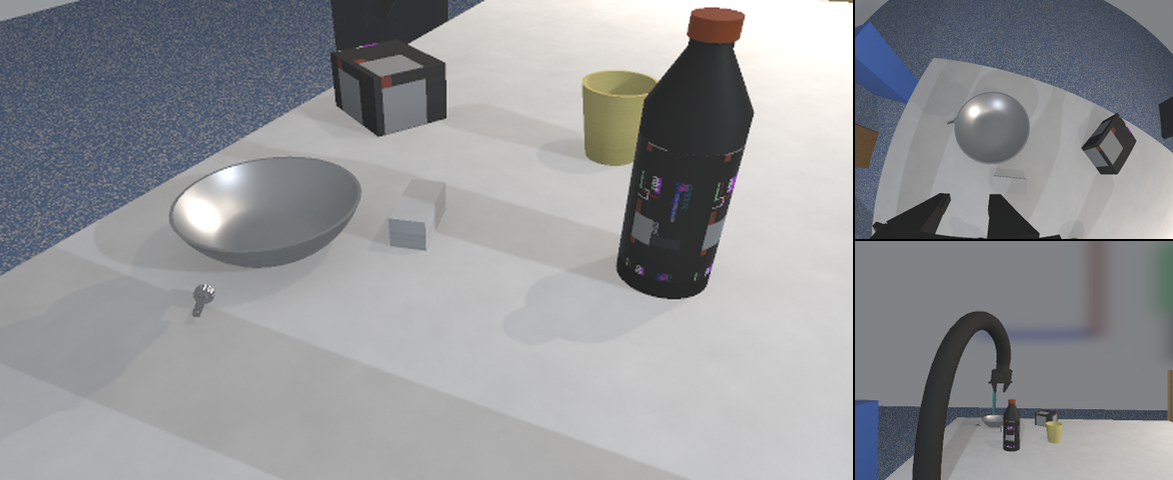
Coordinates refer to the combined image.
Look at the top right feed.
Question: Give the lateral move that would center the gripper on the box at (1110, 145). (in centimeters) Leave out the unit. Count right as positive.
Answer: 26.0

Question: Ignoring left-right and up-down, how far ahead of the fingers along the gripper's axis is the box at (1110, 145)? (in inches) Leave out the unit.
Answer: 5.5

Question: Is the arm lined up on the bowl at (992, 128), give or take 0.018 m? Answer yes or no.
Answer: No

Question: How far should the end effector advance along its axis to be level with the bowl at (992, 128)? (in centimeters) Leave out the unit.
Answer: 22.0

